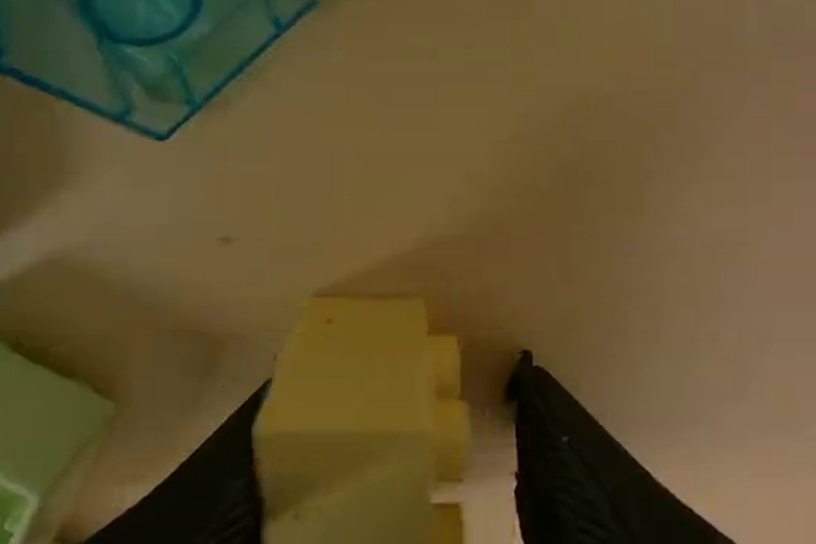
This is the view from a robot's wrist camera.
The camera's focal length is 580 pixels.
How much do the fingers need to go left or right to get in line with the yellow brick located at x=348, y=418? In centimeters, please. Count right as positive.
-0.7
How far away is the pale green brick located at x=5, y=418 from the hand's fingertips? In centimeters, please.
6.0
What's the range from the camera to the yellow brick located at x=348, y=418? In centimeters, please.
6.3
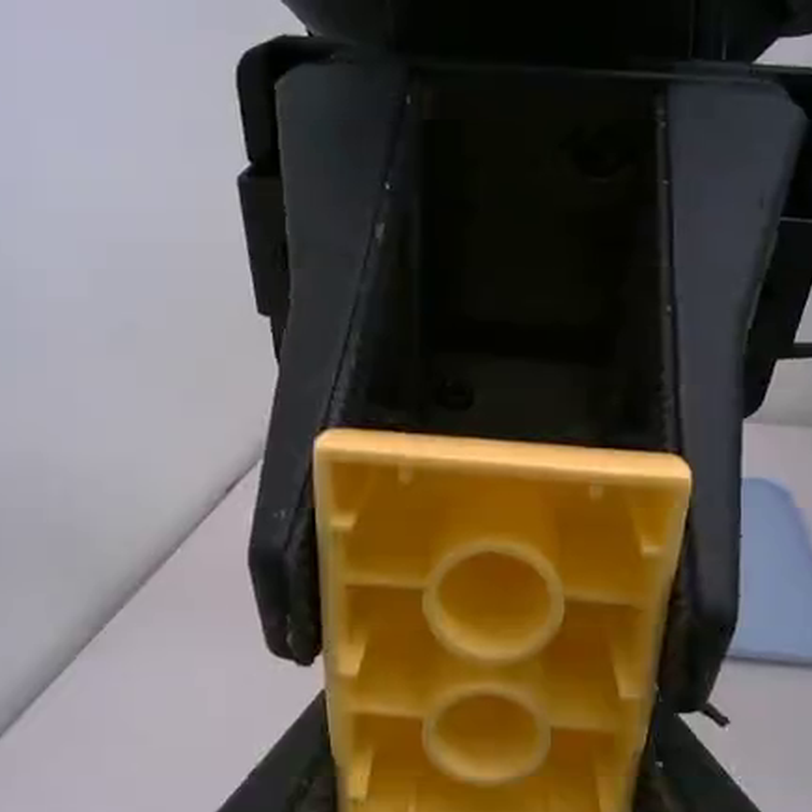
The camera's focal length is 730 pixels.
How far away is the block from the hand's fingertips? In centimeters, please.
2.8
